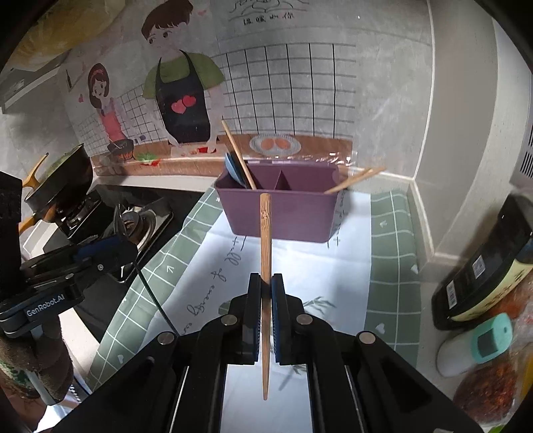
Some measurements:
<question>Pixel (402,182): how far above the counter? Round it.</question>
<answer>5 cm</answer>
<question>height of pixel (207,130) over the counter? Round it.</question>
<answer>13 cm</answer>
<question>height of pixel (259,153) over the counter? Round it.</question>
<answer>7 cm</answer>
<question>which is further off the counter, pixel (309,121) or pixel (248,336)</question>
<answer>Pixel (248,336)</answer>
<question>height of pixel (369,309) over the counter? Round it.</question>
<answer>0 cm</answer>
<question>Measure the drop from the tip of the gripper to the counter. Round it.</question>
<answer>16 cm</answer>
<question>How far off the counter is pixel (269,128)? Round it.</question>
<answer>13 cm</answer>
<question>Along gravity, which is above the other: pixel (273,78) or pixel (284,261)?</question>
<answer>Pixel (273,78)</answer>
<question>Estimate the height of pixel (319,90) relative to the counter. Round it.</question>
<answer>21 cm</answer>
